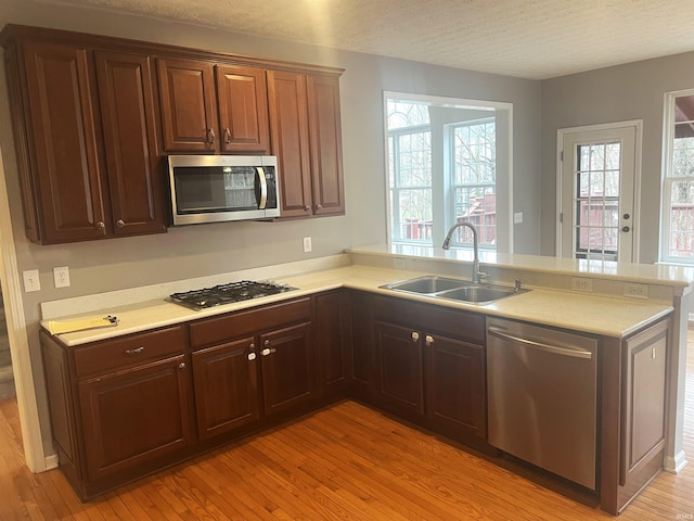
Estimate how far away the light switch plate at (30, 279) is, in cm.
291.6
